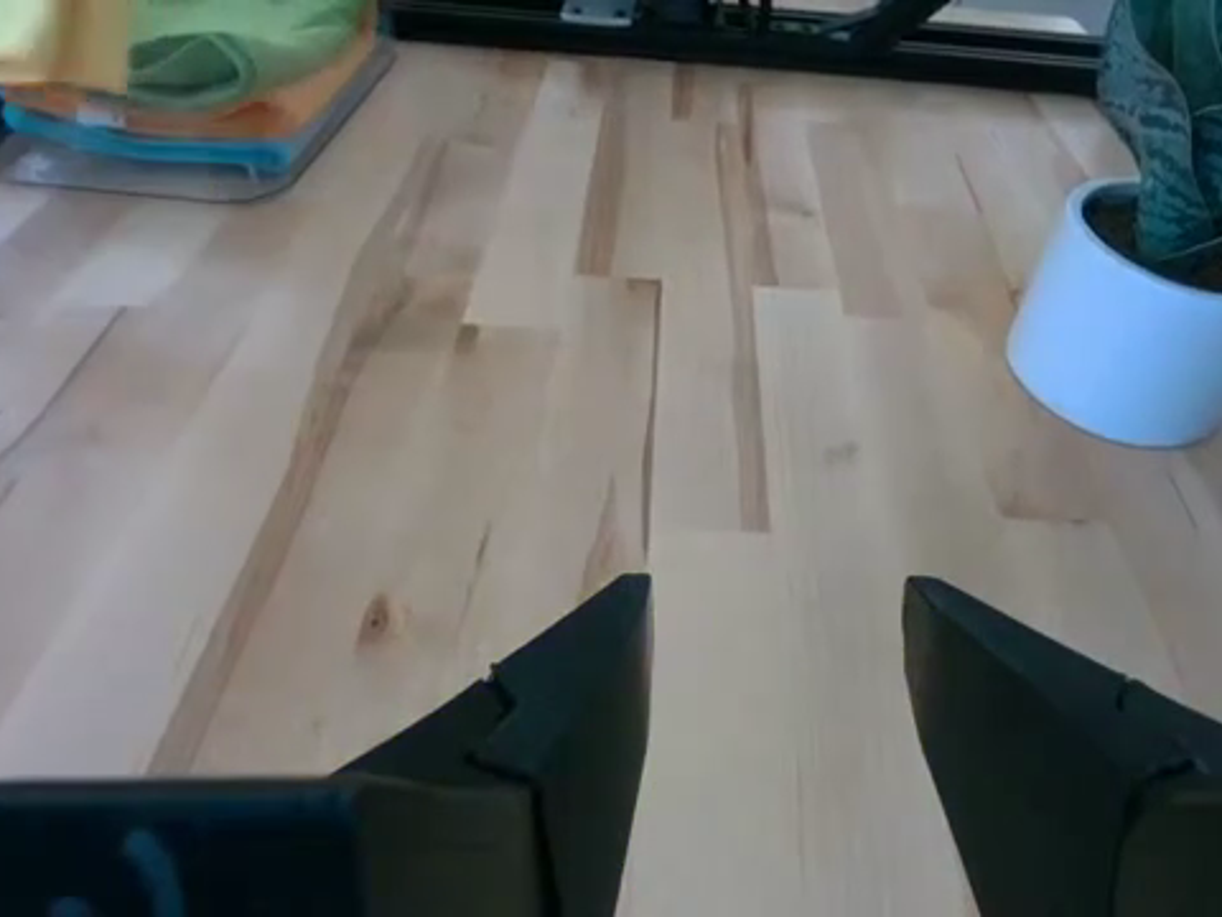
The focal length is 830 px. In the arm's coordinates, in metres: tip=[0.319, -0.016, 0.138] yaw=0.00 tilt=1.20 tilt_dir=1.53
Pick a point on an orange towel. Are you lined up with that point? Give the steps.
Orange towel: pixel (192, 118)
Going straight down, the gripper lands: below the image
Gap right in the image ≈ -0.261 m
Gap up in the image ≈ 0.351 m
Image right, in the arm's axes = (cos(yaw), sin(yaw)) = (cos(0.00), sin(0.00)) = (1.000, 0.000)
Image up, in the arm's axes = (-sin(yaw), cos(yaw)) = (0.000, 1.000)
Move = gap right * image right + gap up * image up = -0.261 * (1.000, 0.000) + 0.351 * (0.000, 1.000) = (-0.261, 0.351) m
Target = tip + move = (0.319, -0.016) + (-0.261, 0.351) = (0.058, 0.335) m
Length of the move = sqrt((-0.261)^2 + 0.351^2) = 0.437 m
Lined up (within 0.02 m)? 0.437 >= 0.02, so no
